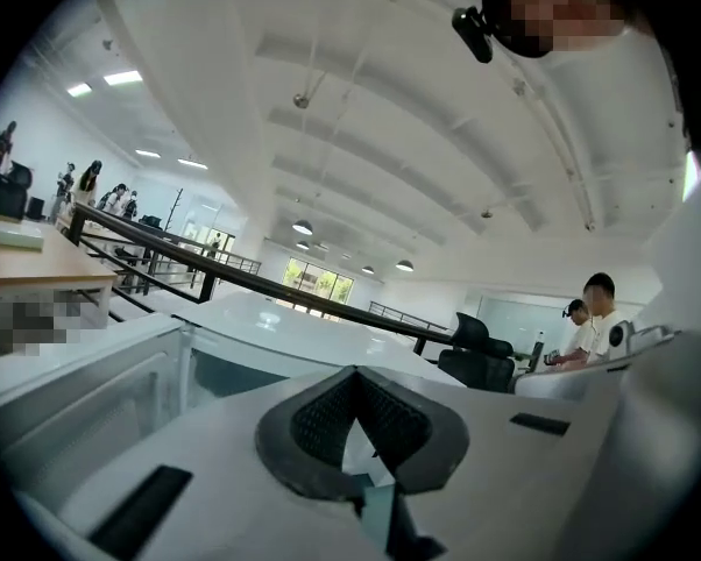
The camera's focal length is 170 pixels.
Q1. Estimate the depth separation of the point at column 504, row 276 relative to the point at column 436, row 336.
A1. About 2.65 meters.

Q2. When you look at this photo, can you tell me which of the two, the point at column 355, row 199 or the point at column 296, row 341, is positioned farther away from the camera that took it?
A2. The point at column 355, row 199.

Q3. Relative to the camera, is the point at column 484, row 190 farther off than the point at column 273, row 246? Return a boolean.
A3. False

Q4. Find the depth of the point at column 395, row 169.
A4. About 3.27 meters.

